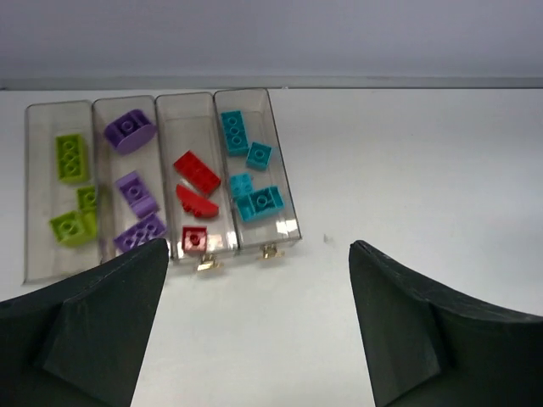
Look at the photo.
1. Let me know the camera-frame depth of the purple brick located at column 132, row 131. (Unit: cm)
45.3 centimetres
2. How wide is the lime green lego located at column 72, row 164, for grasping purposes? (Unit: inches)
1.6 inches
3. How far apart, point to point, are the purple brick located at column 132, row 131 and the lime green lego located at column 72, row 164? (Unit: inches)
3.6 inches
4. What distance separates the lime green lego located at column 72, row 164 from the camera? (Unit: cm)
44.2 centimetres
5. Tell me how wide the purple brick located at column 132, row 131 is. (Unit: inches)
2.3 inches
